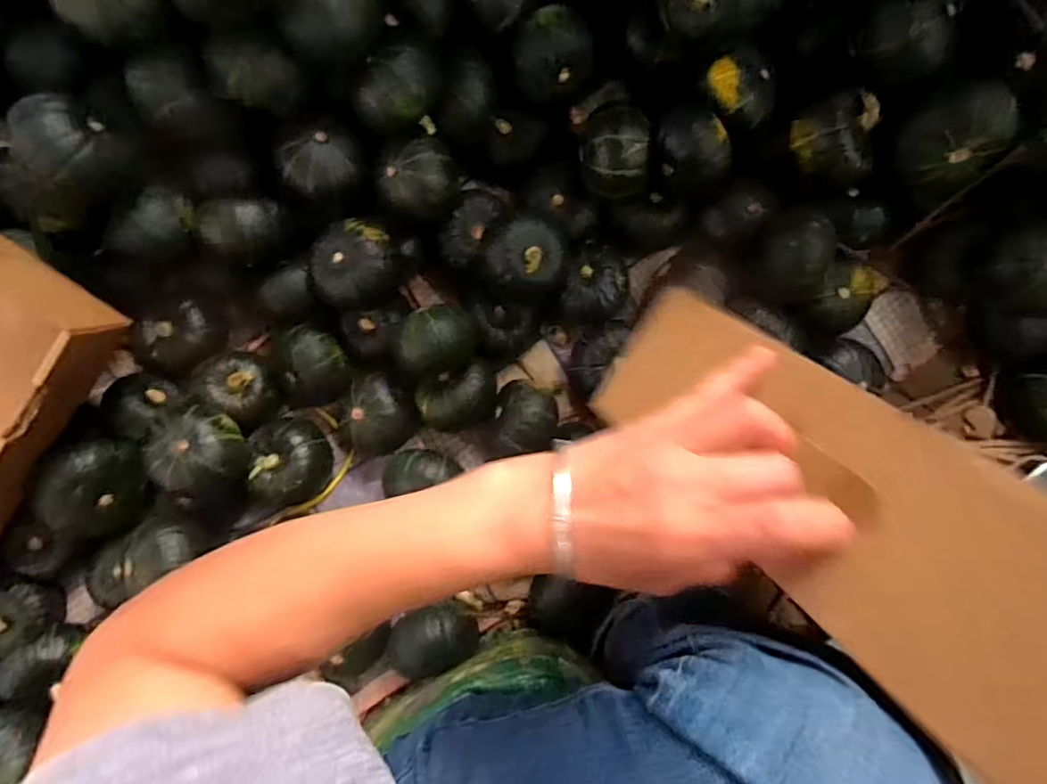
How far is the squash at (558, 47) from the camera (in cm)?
54.8
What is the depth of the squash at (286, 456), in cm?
61.3
